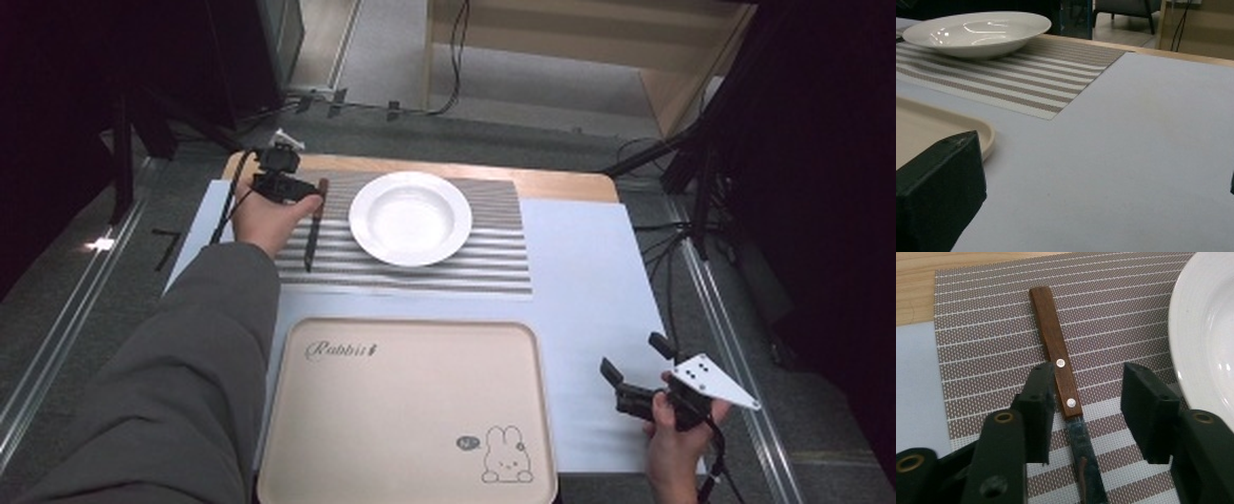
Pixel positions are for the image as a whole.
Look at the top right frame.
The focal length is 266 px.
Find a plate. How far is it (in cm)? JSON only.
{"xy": [978, 31], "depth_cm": 46.3}
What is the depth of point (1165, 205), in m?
0.172
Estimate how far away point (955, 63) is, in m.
0.371
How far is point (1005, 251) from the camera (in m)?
0.147
